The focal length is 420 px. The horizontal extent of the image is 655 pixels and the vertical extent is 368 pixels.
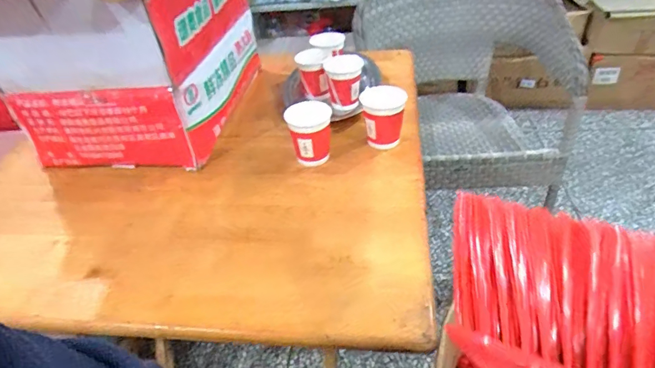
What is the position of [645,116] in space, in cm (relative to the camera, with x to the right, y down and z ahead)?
(145.7, -31.1, 192.1)

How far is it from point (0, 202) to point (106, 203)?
18.8 centimetres

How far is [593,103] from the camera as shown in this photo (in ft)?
6.64

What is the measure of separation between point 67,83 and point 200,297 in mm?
421

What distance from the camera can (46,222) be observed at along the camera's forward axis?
630mm

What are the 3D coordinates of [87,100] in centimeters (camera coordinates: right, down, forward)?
(-36.5, -12.7, 63.9)

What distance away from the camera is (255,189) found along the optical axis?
64.3cm

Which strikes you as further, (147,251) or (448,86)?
(448,86)

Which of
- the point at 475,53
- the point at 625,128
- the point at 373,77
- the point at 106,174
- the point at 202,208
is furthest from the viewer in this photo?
the point at 625,128

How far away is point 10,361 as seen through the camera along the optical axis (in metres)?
0.18

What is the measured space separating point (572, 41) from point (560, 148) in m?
0.28

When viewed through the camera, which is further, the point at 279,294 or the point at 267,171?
the point at 267,171

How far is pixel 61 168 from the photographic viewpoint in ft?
2.39

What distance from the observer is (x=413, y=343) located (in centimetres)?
43.1

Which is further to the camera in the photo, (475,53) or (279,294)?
(475,53)

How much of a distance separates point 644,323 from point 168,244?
50.8 centimetres

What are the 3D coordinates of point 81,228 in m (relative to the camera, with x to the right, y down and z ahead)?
(-0.359, 0.064, 0.612)

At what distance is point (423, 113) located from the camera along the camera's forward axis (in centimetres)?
133.9

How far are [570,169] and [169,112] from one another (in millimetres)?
1604

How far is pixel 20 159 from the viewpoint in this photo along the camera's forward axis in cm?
74.3

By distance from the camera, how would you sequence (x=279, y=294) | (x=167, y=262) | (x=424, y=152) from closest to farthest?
1. (x=279, y=294)
2. (x=167, y=262)
3. (x=424, y=152)

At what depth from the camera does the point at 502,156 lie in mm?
1143

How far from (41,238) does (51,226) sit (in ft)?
0.07
